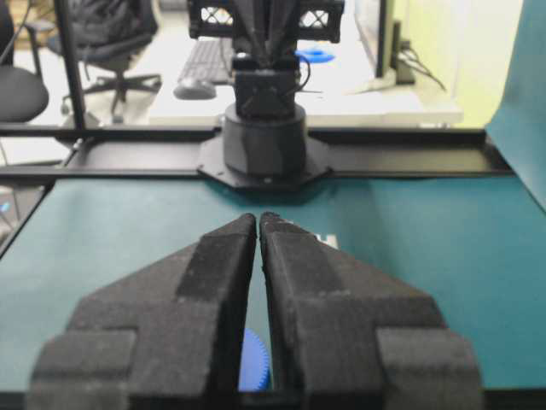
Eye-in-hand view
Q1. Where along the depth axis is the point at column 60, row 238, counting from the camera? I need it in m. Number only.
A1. 0.565

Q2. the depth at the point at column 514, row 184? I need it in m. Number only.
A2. 0.646

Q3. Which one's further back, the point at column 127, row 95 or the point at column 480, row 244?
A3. point at column 127, row 95

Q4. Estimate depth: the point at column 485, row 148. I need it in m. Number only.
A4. 0.736

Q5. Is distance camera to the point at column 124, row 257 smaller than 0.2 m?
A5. no

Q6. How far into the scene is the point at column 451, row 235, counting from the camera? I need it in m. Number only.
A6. 0.553

